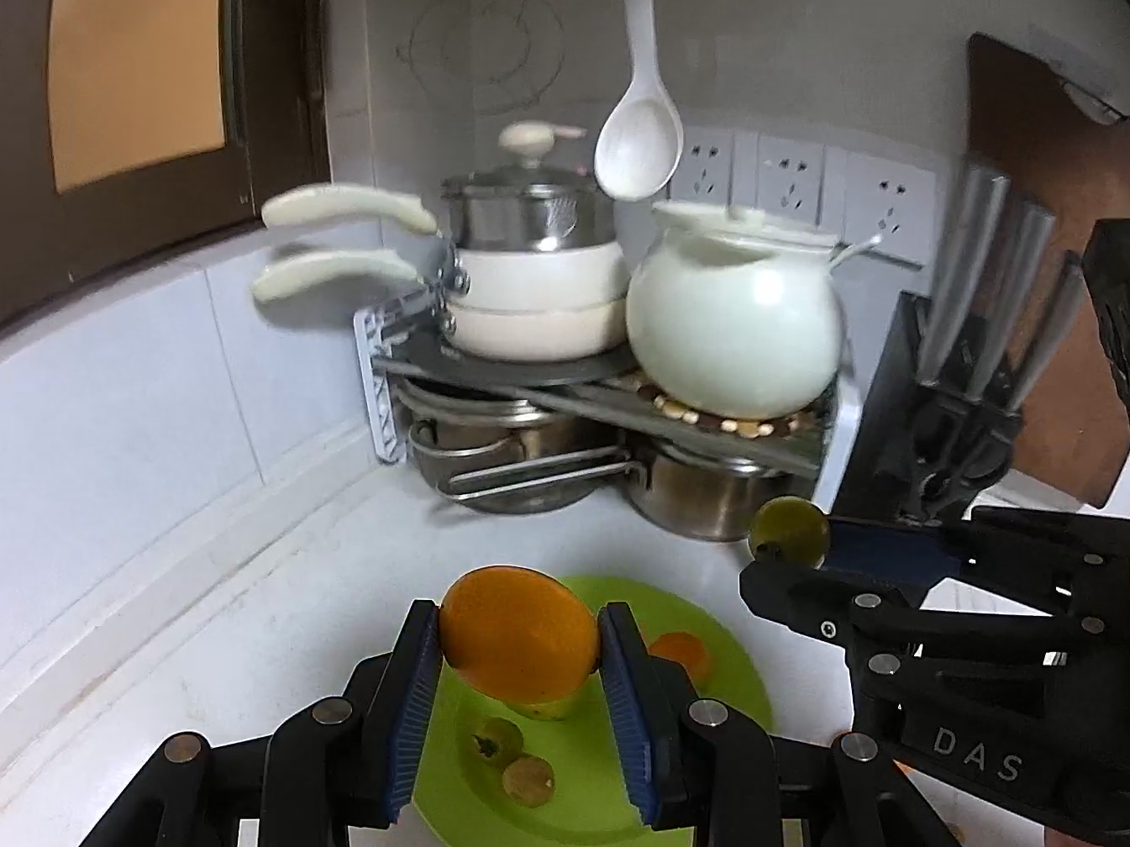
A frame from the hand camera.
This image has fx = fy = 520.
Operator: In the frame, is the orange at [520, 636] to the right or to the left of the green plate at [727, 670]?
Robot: left
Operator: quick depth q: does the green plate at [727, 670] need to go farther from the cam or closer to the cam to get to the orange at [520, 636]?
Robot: closer
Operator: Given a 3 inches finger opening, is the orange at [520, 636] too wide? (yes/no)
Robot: no
